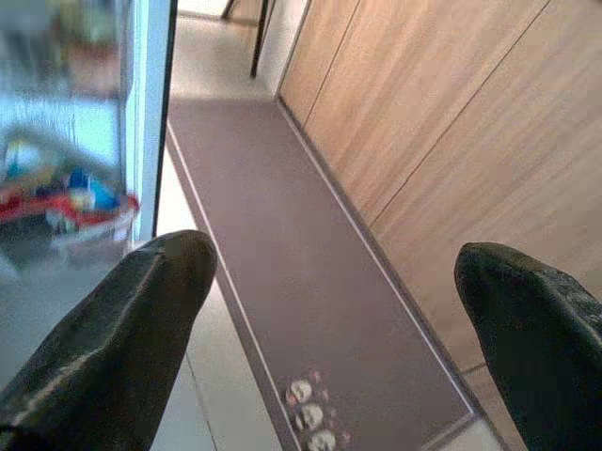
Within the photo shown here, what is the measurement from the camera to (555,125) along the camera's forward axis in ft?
2.31

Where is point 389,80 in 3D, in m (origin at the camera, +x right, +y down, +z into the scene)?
(0.233, -0.372, 1.003)

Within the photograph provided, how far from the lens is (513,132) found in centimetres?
77.1

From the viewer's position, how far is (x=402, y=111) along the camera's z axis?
98.9 centimetres

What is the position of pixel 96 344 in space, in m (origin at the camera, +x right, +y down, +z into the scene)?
(-0.031, 0.019, 0.057)

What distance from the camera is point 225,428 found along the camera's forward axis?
0.75 meters

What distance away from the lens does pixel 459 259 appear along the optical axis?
98 millimetres

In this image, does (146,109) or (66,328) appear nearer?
(66,328)

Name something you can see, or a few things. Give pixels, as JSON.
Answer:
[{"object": "brown floor runner", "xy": [309, 282]}]

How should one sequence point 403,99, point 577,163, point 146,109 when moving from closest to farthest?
point 146,109 → point 577,163 → point 403,99

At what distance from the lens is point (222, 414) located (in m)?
0.76

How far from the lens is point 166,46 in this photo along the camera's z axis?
349 mm

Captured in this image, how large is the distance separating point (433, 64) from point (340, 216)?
48.7 centimetres

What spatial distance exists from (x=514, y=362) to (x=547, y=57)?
80.5 centimetres

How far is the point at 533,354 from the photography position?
72mm

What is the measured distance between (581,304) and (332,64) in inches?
47.92

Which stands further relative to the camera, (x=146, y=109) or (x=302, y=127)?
(x=302, y=127)

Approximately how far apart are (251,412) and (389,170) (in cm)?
69.4
